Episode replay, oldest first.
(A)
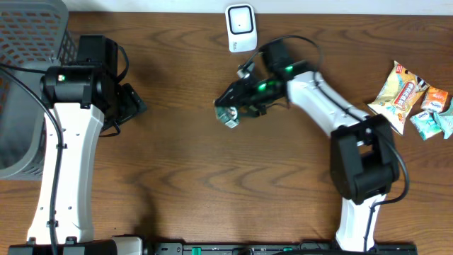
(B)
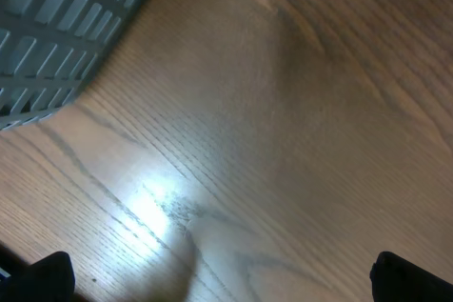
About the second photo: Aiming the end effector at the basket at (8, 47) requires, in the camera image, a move up.
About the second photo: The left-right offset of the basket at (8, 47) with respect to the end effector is 11.3 cm to the left.
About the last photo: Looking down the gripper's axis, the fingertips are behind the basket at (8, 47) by 10.3 cm.
